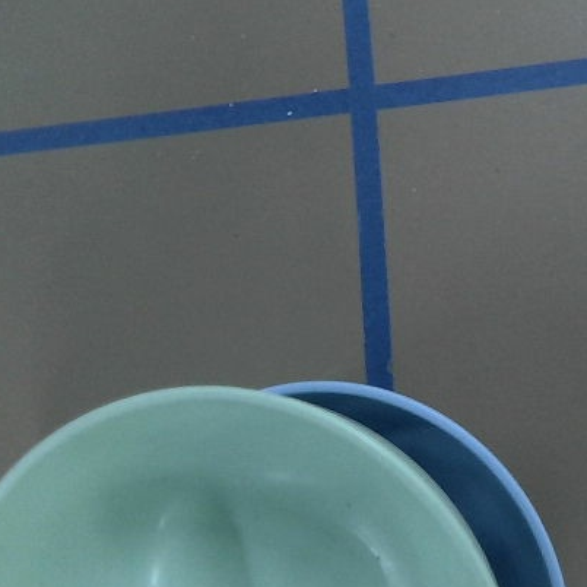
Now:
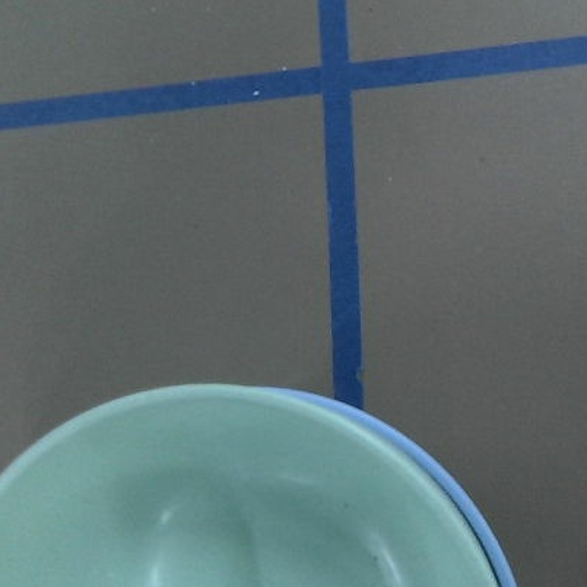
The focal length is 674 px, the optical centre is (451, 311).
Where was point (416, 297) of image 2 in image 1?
[441, 296]
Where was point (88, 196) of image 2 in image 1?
[135, 209]
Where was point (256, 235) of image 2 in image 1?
[292, 243]
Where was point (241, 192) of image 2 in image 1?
[277, 203]
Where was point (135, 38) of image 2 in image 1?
[176, 64]
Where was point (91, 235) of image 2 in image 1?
[138, 245]
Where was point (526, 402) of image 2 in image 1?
[542, 389]
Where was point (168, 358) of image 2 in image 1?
[214, 356]
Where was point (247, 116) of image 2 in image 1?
[281, 134]
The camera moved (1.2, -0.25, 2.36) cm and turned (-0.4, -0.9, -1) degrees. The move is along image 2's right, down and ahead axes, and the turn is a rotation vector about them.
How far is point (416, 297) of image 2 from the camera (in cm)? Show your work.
Match in image 1: (441, 296)
Lens distortion: small
Corrected for the turn = (441, 296) rotated by (0.4, 0.9, 1) degrees = (452, 291)
Parallax in x = 452 - 416 = 36 px
Pixels from centre = 452 - 451 = 1 px
Depth = (focal length * move right - pixels from centre * move ahead) / parallax = (674 * 1.2 - 1 * 2.36) / 36 = (808.8 - 2.36) / 36 = 806.44 / 36 = 22.4 cm
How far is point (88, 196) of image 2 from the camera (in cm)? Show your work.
Match in image 1: (135, 209)
Lens distortion: small
Corrected for the turn = (135, 209) rotated by (0.4, 0.9, 1) degrees = (149, 200)
Parallax in x = 149 - 88 = 61 px
Pixels from centre = 149 - 451 = -302 px
Depth = (focal length * move right - pixels from centre * move ahead) / parallax = (674 * 1.2 - (-302) * 2.36) / 61 = (808.8 - (-712.72)) / 61 = 1521.52 / 61 = 24.9 cm
